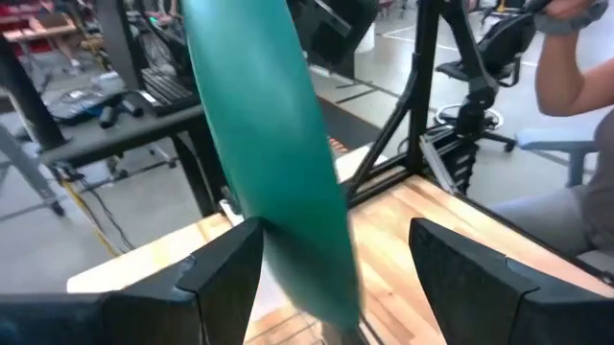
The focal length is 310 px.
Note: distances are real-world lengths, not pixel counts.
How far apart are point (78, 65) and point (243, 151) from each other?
528.3 centimetres

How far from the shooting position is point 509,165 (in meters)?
2.09

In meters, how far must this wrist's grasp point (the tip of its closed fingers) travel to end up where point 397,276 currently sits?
0.49

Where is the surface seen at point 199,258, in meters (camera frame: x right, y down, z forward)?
(-0.026, 0.019, 0.073)

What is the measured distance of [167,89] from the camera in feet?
3.15

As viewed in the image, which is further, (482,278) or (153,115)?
(153,115)

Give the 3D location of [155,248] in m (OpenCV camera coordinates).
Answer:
(-0.321, 0.153, 0.646)

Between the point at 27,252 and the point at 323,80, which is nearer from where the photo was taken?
the point at 27,252

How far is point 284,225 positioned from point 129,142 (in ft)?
2.80

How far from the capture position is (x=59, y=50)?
4319 mm

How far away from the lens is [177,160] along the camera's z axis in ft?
8.61

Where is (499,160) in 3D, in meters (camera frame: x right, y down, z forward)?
(1.315, -0.103, 2.140)

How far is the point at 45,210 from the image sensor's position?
225.2cm

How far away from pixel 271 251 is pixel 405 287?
1.548 ft

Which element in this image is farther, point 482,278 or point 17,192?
point 17,192

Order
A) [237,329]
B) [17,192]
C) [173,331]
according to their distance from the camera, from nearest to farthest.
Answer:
[173,331], [237,329], [17,192]

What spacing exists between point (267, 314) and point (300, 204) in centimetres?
46.4

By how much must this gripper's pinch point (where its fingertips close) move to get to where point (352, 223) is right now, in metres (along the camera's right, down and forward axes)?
(0.081, 0.084, 0.551)

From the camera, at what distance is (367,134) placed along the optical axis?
8.388 ft

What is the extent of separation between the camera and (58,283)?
5.576ft

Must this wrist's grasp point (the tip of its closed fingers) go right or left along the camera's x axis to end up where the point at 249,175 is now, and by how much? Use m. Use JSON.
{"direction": "left", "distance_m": 0.030}

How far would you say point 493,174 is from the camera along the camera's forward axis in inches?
79.72

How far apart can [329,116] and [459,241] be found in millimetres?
2883

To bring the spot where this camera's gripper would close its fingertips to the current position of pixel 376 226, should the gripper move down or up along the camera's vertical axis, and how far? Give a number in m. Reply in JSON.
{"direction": "down", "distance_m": 0.088}

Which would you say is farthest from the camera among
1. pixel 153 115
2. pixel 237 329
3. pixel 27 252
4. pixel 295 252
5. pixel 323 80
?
pixel 323 80

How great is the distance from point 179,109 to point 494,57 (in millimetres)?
1859

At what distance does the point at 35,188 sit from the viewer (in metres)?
2.02
